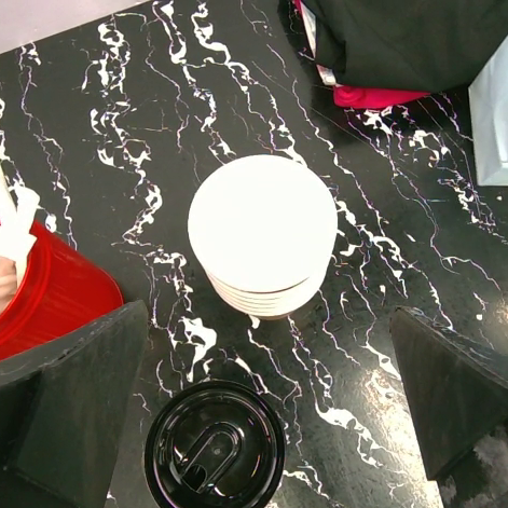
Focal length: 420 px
<question>If things can only be pushed leftward in the camera's view, which of the round black plastic lid seen at (216, 441) or the red cup seen at (65, 291) should be pushed to widen the gap between them?
(a) the round black plastic lid
(b) the red cup</question>
<answer>b</answer>
<question>If we want the round black plastic lid seen at (216, 441) and the red cup seen at (65, 291) less likely to touch, which way should the red cup seen at (65, 291) be nudged sideways in the picture, left or right?
(a) right
(b) left</question>
<answer>b</answer>
